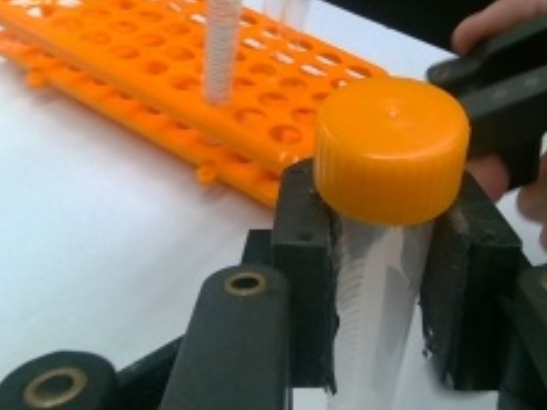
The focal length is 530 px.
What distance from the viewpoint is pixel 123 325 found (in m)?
0.24

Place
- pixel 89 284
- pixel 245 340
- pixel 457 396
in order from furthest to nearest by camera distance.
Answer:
pixel 89 284
pixel 457 396
pixel 245 340

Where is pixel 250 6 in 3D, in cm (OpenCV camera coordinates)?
(-2.1, -18.4, 48.9)

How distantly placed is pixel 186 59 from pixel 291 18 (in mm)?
69

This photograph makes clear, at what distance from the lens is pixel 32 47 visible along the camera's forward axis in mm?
353

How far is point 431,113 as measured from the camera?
84 mm

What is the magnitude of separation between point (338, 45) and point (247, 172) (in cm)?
20.6

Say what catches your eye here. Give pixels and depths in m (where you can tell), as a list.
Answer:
- clear tube [374,318]
- orange cap [391,147]: 0.078 m

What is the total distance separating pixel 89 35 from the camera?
0.33 m

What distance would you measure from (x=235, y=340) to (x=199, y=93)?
245 millimetres

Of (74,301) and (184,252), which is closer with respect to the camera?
(74,301)

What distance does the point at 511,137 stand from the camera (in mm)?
157

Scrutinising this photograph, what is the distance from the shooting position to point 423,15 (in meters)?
1.04

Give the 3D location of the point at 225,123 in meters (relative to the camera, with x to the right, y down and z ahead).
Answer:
(-0.024, -0.043, 0.280)

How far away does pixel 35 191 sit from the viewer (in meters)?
0.30

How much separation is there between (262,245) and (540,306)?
0.04 metres

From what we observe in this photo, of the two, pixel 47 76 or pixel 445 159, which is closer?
pixel 445 159

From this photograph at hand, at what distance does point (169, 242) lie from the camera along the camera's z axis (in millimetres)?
281
